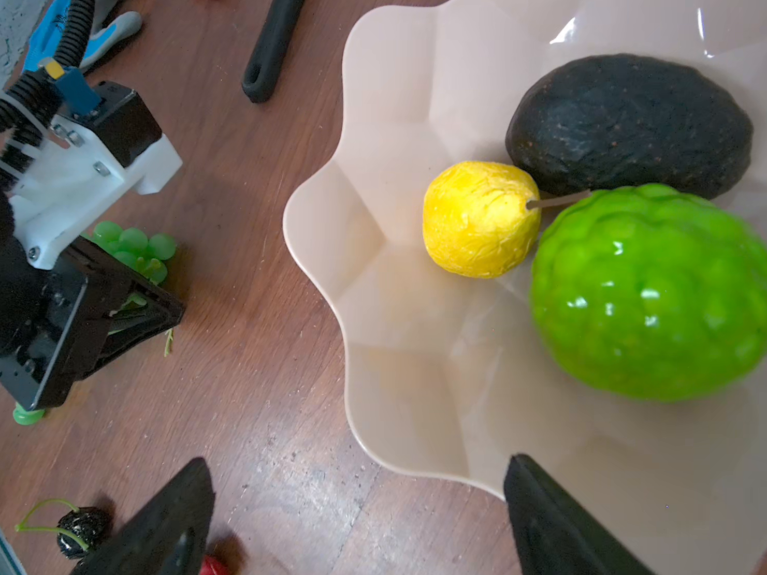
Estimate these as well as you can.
If this photo were mirrored horizontally, which would appear on the right, the blackish avocado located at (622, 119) or the yellow lemon?
=> The yellow lemon.
Which object has less sideways clearance from the picture's left border, the yellow lemon or the bumpy green ball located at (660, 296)?
=> The yellow lemon.
